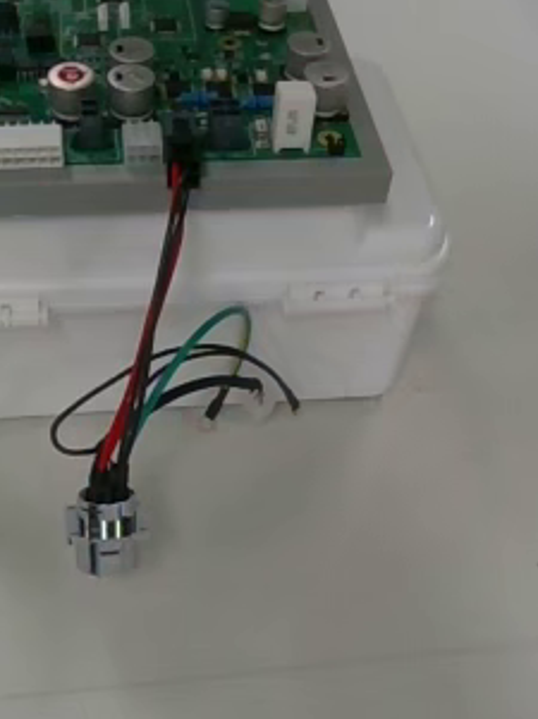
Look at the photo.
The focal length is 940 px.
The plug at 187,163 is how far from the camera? 34.5 cm
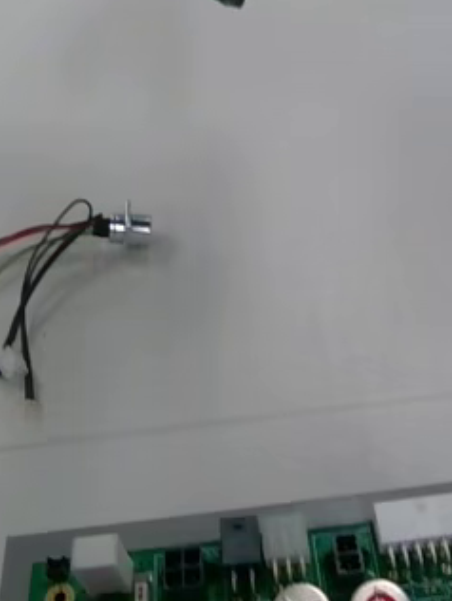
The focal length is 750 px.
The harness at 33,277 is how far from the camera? 54.4 cm
